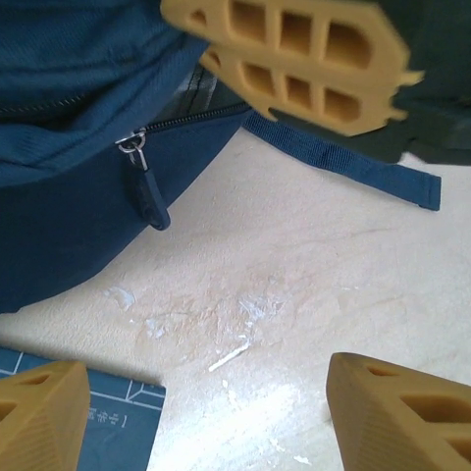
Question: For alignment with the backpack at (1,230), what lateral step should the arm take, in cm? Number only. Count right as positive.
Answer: -8.4

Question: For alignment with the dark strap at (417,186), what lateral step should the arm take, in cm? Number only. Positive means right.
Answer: 13.8

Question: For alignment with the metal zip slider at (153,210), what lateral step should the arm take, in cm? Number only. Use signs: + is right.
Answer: -2.4

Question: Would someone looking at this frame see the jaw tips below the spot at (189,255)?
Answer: yes

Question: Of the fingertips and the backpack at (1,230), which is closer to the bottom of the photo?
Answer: the fingertips

